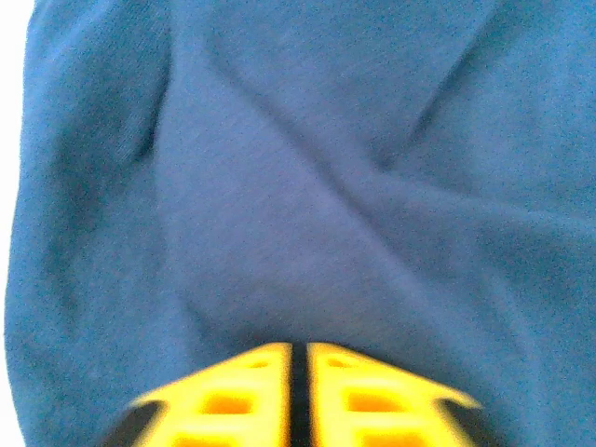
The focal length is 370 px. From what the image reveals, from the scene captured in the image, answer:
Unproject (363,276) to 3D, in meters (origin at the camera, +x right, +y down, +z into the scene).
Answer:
(0.017, 0.013, 0.091)

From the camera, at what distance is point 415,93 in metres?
0.102

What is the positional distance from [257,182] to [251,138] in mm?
12

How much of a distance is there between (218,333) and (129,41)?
0.086 metres

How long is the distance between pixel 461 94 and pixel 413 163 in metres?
0.027

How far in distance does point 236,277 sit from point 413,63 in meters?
0.077

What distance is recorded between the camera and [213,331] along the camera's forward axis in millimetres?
100

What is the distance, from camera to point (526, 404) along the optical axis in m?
0.094

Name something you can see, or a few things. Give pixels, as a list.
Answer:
- blue cloth (327,186)

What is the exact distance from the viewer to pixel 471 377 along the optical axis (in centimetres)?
8.9

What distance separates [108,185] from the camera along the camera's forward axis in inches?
4.22

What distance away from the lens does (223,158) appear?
0.097 m

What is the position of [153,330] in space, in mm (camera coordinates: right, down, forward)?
(-40, 30, 104)

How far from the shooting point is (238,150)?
97 millimetres

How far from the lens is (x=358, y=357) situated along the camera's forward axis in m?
0.082
